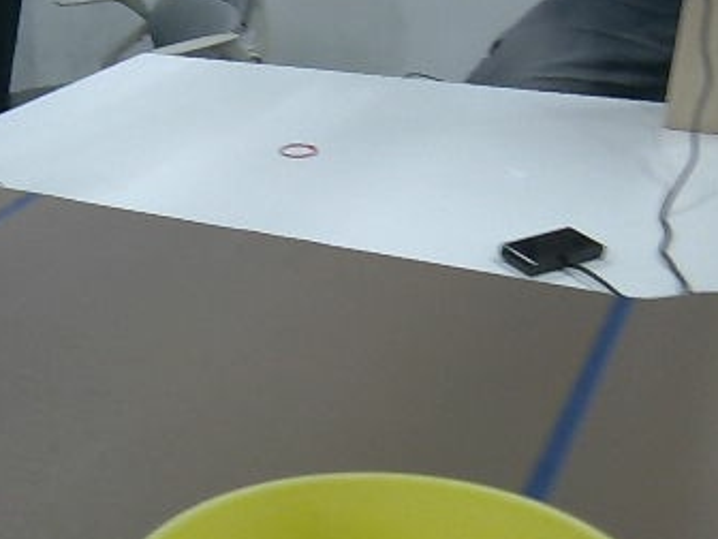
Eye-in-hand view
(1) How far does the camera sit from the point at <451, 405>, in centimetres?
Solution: 46 cm
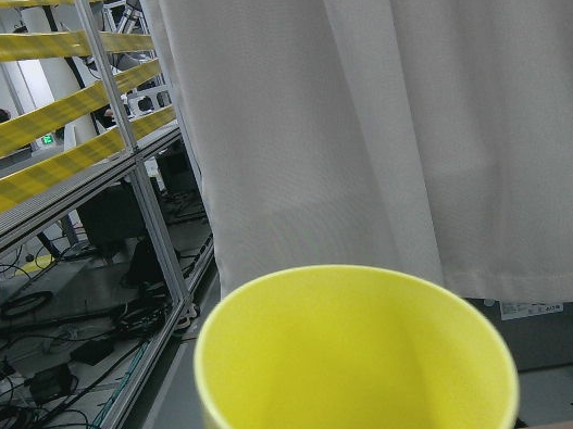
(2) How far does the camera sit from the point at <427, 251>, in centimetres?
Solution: 79 cm
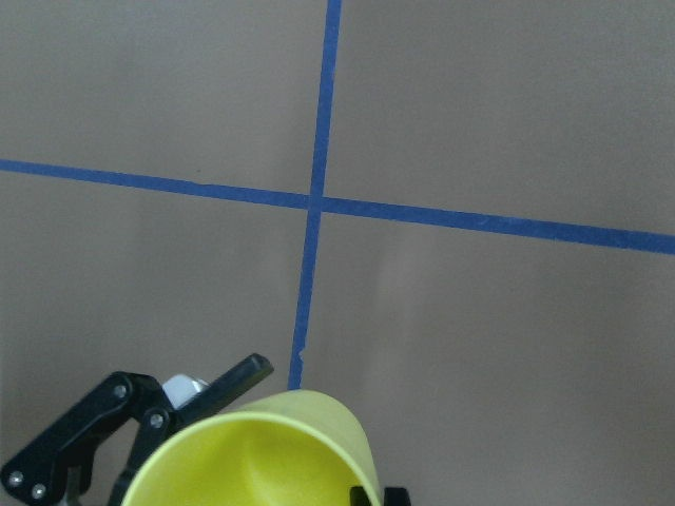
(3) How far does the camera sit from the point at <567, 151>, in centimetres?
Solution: 27 cm
